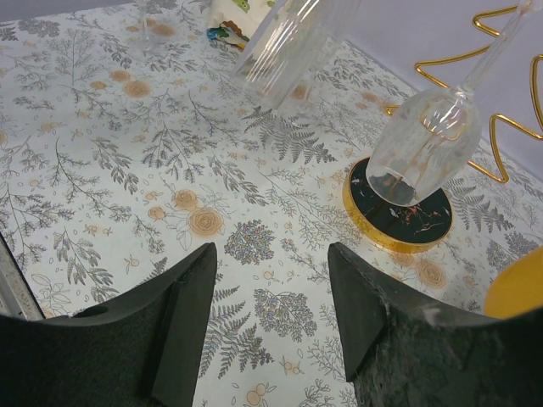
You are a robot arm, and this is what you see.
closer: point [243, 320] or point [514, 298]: point [514, 298]
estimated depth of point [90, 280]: 332 millimetres
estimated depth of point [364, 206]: 434 millimetres
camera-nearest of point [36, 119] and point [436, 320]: point [436, 320]
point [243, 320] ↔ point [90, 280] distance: 160 millimetres
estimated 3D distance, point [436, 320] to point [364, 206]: 382 millimetres
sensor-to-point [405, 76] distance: 700 millimetres
